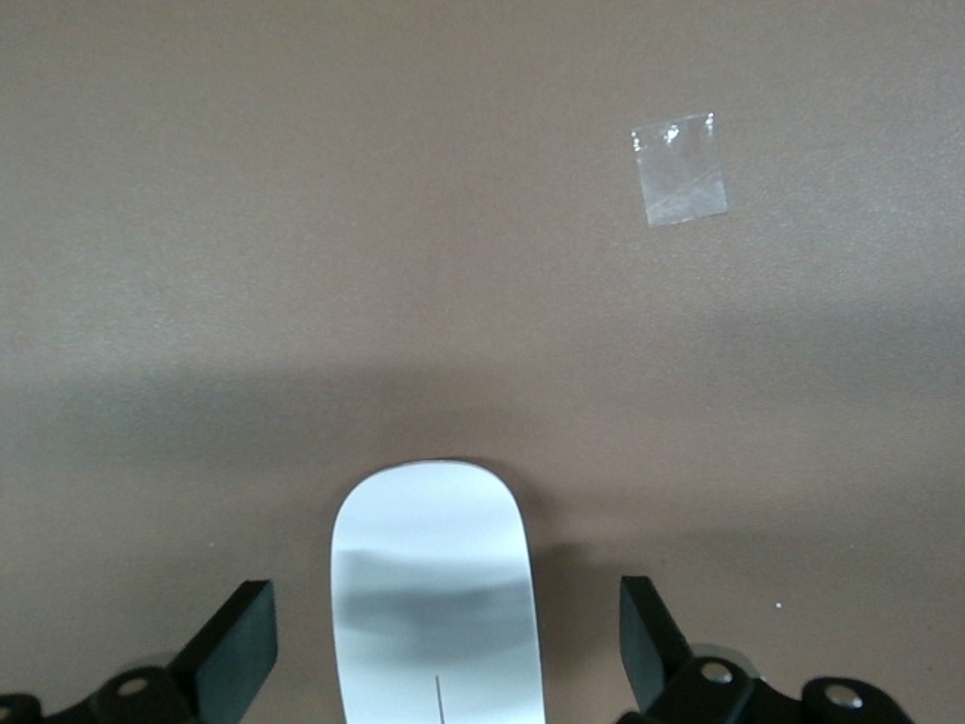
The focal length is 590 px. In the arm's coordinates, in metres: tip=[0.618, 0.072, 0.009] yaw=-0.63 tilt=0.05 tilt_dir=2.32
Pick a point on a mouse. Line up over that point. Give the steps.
Mouse: pixel (436, 596)
Going straight down, the gripper lands at: (452, 579)
Offset right in the picture ≈ -0.006 m
Offset up in the picture ≈ -0.006 m
Picture right, in the arm's axes = (cos(yaw), sin(yaw)) = (cos(-0.63), sin(-0.63)) = (0.808, -0.589)
Picture up, in the arm's axes = (-sin(yaw), cos(yaw)) = (0.589, 0.808)
Move = offset right × picture right + offset up × picture up = -0.006 × (0.808, -0.589) + (-0.006) × (0.589, 0.808) = (-0.008, -0.001) m
Target = tip + move = (0.618, 0.072) + (-0.008, -0.001) = (0.610, 0.071) m
Length of the move = √((-0.008)² + (-0.001)²) = 0.008 m
Already lined up (within 0.02 m)? 0.008 < 0.02, so yes
